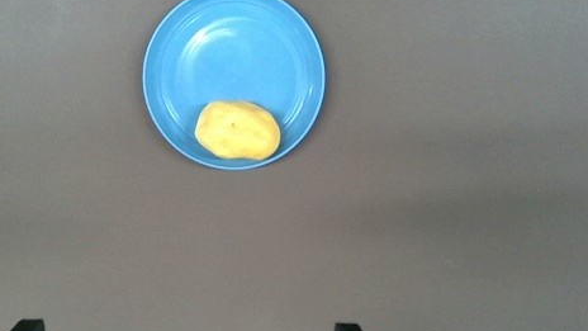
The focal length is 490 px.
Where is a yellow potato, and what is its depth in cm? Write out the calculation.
Pixel: (236, 128)
Edges: (195, 130), (279, 130)
Size in the image = 279 - 195 = 84 px
Real size ≈ 9.1 cm
Distance = focal length · real size / size in the image = 490 · 9.1 / 84 = 53.1 cm
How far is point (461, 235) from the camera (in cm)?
57.7
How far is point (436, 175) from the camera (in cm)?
56.4
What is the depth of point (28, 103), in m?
0.585
